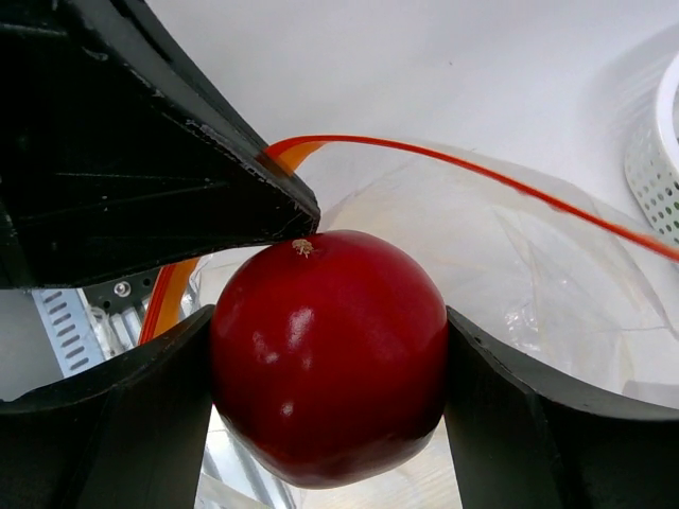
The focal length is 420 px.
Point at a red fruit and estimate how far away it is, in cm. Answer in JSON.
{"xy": [329, 333], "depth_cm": 9.9}
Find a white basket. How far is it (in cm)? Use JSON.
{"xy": [651, 158], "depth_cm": 29.3}
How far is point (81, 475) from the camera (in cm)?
6.3
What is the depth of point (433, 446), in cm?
32.7
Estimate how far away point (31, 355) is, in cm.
37.0
